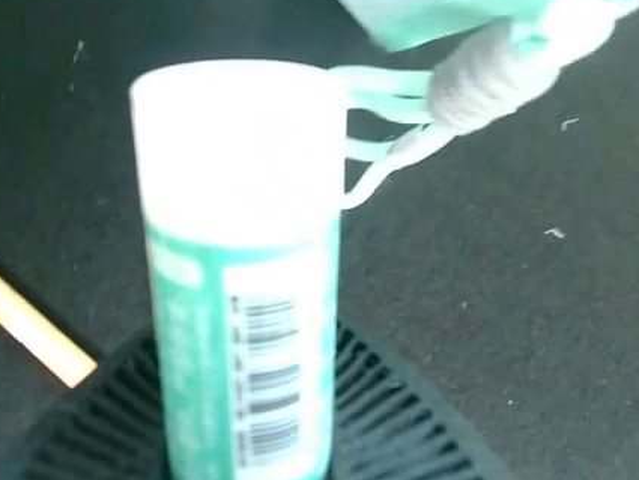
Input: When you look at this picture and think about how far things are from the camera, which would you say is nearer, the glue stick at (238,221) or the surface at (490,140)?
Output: The glue stick at (238,221) is nearer.
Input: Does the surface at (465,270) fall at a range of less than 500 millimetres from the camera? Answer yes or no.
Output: Yes.
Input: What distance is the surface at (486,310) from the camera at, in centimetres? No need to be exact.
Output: 31 centimetres, roughly.
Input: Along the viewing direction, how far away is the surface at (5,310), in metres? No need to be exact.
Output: It's about 0.24 metres away.
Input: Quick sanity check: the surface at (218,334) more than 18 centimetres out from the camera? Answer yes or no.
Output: No.
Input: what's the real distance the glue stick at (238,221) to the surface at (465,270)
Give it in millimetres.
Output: Estimated: 246 millimetres.
